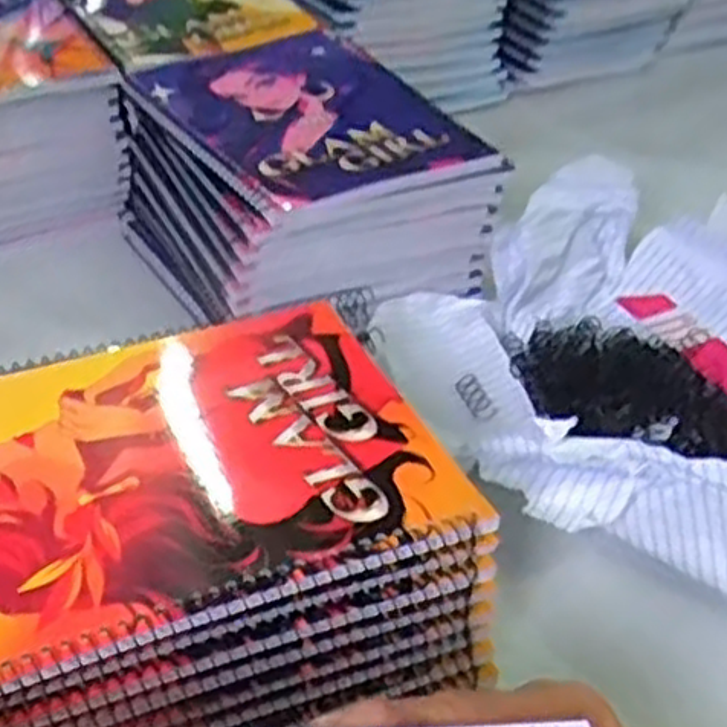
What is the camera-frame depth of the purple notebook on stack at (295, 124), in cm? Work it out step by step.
Edge pixels: (126, 80), (509, 168)
Physical span parallel to the image plane ≈ 23.2 cm
Span in pixels = √((509 − 126)² + (168 − 80)²) = 393 px
Focal length ≈ 1010 px
Depth = focal length × physical span / span in pixels = 1010 × 23.2 / 393 = 59.6 cm
